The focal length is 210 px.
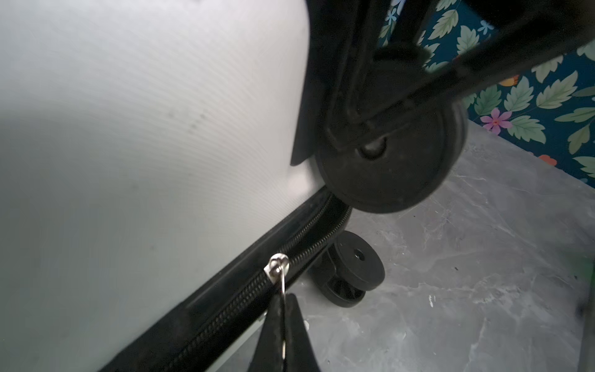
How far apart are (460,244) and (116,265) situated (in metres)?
0.37

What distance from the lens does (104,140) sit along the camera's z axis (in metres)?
0.05

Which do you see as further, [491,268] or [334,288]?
[491,268]

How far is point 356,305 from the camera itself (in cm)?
21.7

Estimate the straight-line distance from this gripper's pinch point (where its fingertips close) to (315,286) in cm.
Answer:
14.0

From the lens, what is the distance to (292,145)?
0.09 m

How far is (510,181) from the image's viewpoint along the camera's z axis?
1.315 feet

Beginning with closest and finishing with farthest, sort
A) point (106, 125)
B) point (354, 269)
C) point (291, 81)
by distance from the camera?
point (106, 125) → point (291, 81) → point (354, 269)

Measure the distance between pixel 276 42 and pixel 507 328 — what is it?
344 mm

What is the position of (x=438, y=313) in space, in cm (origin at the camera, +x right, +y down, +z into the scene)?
(16.3, 12.7, 22.4)

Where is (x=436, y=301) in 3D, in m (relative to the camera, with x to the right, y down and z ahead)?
(0.166, 0.119, 0.231)

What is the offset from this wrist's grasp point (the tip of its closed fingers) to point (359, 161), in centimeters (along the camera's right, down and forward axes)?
(3.6, -6.3, 0.7)

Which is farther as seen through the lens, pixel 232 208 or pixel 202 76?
pixel 232 208

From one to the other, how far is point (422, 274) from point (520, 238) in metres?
0.20

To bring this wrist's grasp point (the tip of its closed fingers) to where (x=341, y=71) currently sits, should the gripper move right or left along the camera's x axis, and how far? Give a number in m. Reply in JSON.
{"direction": "right", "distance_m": 0.020}

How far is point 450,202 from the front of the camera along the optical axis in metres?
0.34

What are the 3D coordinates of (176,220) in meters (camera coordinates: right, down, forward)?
(-0.036, 0.010, 0.067)

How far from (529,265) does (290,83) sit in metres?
0.41

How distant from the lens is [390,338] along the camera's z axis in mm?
202

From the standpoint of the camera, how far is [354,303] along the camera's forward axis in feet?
0.67

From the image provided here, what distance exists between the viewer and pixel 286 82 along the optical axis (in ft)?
0.23

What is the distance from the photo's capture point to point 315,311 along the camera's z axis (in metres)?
0.21

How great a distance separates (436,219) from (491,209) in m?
0.12

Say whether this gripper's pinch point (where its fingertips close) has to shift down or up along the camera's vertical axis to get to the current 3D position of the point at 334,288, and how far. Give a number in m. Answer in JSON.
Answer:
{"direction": "down", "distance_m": 0.040}

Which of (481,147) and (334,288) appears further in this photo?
(481,147)

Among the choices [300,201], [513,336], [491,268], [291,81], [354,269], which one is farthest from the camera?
[491,268]

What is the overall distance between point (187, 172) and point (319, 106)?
0.191 feet
